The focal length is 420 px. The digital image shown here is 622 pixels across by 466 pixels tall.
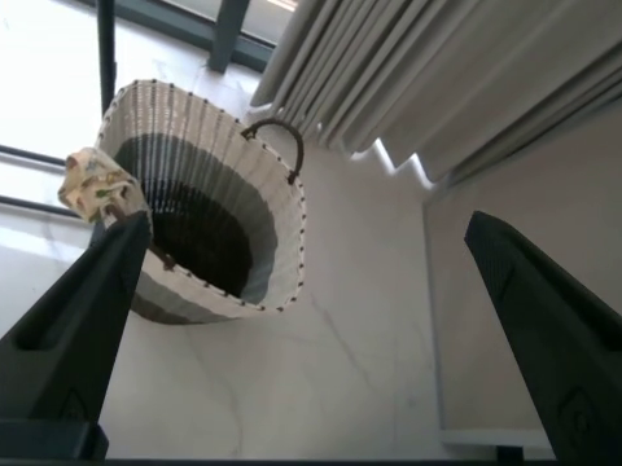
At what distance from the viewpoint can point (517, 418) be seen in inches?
46.86

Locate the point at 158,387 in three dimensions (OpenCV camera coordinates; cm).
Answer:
(-39.1, 39.9, 104.0)

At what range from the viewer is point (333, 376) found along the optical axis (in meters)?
1.269

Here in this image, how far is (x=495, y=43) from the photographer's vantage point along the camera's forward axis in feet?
3.936

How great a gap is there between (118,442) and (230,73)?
1.160 meters

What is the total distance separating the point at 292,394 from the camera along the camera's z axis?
119.3cm

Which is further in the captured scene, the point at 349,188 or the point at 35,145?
the point at 349,188

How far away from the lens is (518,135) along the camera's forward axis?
1.369 metres

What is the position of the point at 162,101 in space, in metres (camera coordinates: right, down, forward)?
(-0.295, -0.262, 0.807)

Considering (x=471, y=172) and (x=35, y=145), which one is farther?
(x=471, y=172)

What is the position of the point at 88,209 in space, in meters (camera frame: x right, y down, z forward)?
(-0.355, -0.038, 0.638)

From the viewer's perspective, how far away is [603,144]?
3.855ft

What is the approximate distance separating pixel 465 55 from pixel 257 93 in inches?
24.73

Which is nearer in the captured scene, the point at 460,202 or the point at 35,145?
the point at 35,145

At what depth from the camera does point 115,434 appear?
95.5 centimetres

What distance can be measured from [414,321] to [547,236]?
19.26 inches

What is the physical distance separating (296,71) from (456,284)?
0.867 metres

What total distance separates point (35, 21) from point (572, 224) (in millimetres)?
1633

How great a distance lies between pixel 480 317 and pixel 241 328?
0.745 m

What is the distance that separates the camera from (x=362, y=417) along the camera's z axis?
127.0cm

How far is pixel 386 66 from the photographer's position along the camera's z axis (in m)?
1.217
